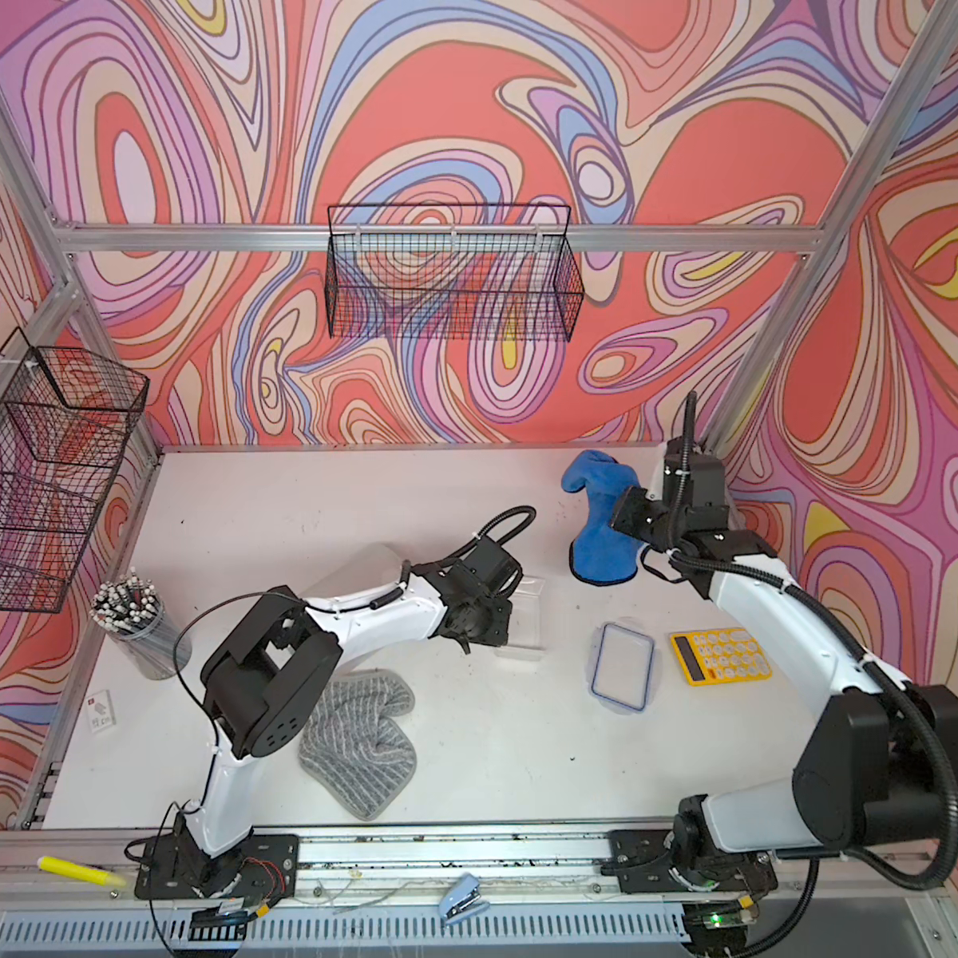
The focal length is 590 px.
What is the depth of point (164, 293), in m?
0.993
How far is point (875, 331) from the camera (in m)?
0.829
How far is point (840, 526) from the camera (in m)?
0.890
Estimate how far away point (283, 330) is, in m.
1.053
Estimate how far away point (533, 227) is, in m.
0.911
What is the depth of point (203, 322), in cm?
103.8
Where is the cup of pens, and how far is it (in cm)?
(137, 609), 78.5 cm
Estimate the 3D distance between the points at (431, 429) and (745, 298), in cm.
60.9
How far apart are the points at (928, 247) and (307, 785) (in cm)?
107.5
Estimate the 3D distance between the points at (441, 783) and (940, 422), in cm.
78.9
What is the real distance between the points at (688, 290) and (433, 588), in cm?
72.9
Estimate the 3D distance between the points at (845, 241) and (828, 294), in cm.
7.7
